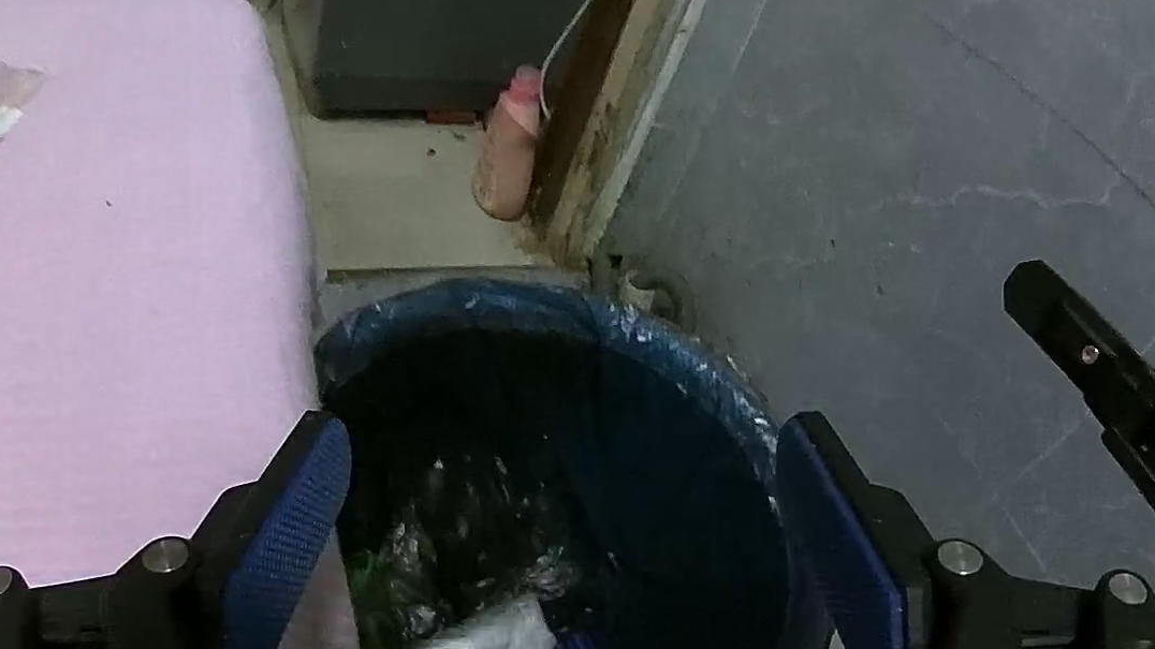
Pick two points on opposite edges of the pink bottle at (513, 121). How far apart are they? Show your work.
Real span ≈ 24.1 cm
Endpoints: (493, 217), (526, 66)
Span in pixels = √((526 − 493)² + (217 − 66)²) = 155 px
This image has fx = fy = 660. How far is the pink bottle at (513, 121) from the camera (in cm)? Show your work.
Depth = focal length × real span ÷ span in pixels = 660 × 24.1 ÷ 155 = 102.6 cm
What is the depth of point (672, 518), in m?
0.364
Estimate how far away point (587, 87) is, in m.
0.871
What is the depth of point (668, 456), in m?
0.363
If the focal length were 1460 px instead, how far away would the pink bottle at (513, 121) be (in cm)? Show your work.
Depth = focal length × real span ÷ span in pixels = 1460 × 24.1 ÷ 155 = 227.0 cm
